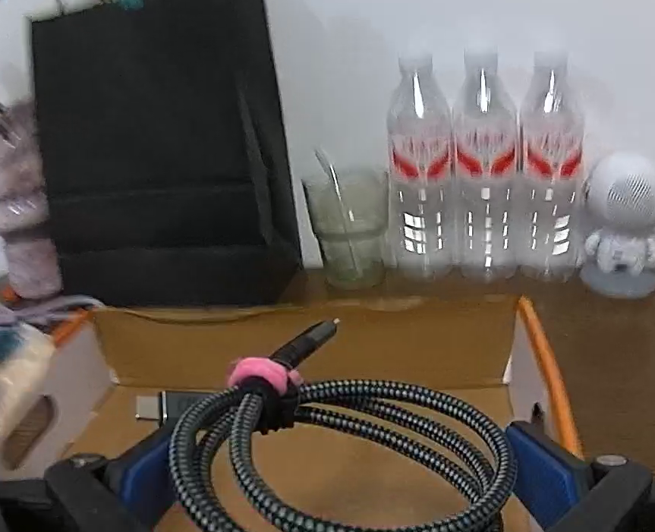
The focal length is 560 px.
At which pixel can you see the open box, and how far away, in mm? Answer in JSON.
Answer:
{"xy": [536, 355], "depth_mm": 301}

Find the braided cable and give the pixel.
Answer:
[340, 477]

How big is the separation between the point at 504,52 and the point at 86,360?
0.455 meters

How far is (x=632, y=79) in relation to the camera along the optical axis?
0.469 meters

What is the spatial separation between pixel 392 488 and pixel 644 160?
0.373m

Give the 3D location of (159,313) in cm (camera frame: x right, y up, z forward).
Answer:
(-12.4, -3.5, 40.5)

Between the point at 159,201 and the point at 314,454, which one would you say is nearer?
the point at 314,454

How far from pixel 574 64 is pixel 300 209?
1.058 ft

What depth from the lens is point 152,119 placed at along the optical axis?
49.8 centimetres

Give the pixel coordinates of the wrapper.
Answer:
[14,369]

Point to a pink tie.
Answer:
(261, 372)

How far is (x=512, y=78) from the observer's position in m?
0.498

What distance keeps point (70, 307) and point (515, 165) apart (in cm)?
47.3

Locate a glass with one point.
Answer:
(347, 228)

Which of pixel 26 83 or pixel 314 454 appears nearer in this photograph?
pixel 314 454

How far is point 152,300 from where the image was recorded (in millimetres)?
562

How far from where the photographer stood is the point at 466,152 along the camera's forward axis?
1.625ft

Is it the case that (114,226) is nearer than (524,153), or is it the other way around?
(524,153)

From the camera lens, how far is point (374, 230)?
0.559 meters

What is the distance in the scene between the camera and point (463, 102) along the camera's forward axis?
50.1cm

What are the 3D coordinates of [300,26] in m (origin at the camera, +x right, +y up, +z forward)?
(-0.028, 0.242, 0.535)

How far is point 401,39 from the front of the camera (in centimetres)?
51.6
